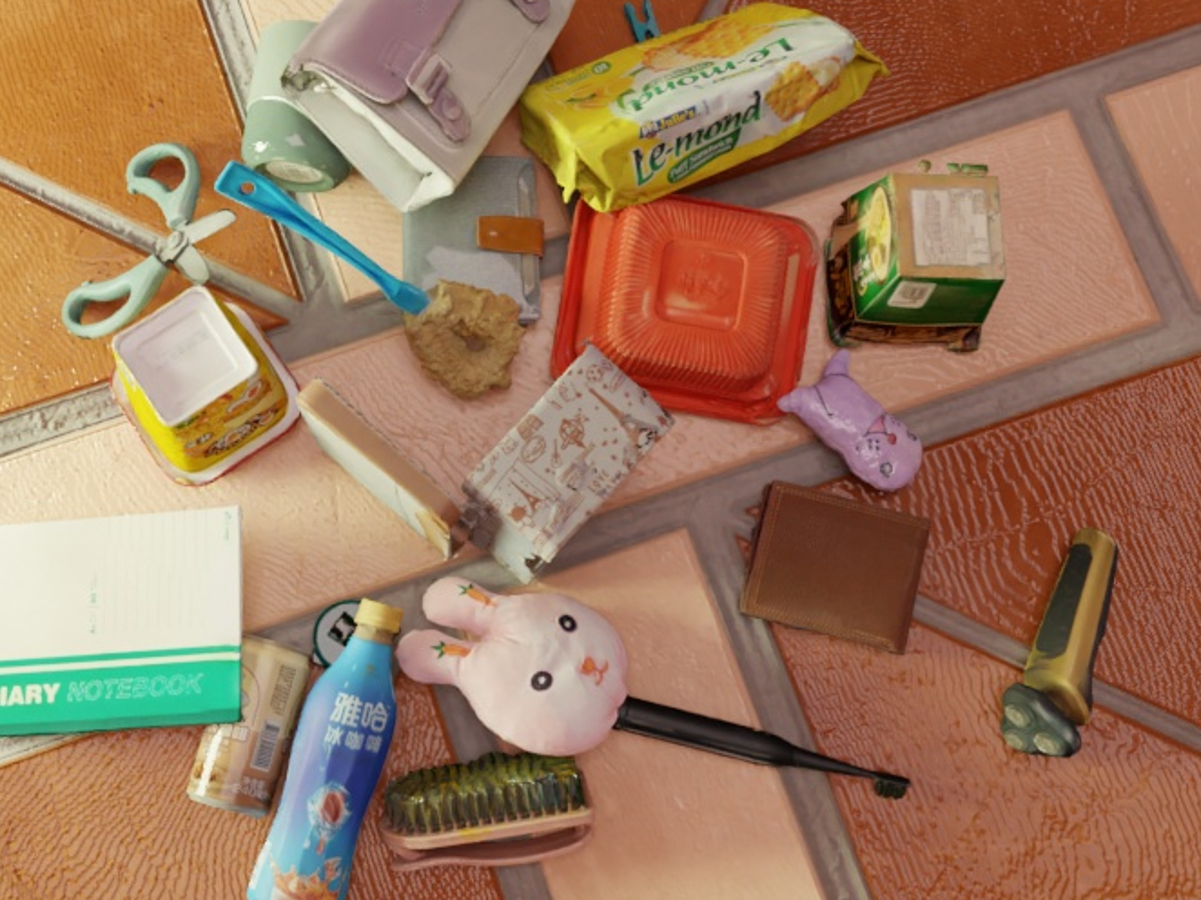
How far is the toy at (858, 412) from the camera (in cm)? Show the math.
Opposite edges: (821, 373), (912, 481)
Real size across the view ≈ 10.2 cm
Size in pixels = √((912 - 821)² + (481 - 373)²) = 141 px
Focal length ≈ 1660 px
Distance = focal length × real size / size in pixels = 1660 × 10.2 / 141 = 120.1 cm
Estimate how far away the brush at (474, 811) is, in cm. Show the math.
Opposite edges: (381, 818), (591, 807)
Real size across the view ≈ 14.4 cm
Size in pixels = √((591 - 381)² + (818 - 807)²) = 210 px
Distance = focal length × real size / size in pixels = 1660 × 14.4 / 210 = 113.8 cm
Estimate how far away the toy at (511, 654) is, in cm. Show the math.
Opposite edges: (422, 598), (622, 705)
Real size across the view ≈ 15.7 cm
Size in pixels = √((622 - 422)² + (705 - 598)²) = 227 px
Distance = focal length × real size / size in pixels = 1660 × 15.7 / 227 = 114.8 cm
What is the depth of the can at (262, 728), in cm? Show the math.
Opposite edges: (273, 642), (221, 809)
Real size across the view ≈ 12.0 cm
Size in pixels = √((273 - 221)² + (809 - 642)²) = 175 px
Distance = focal length × real size / size in pixels = 1660 × 12.0 / 175 = 113.8 cm
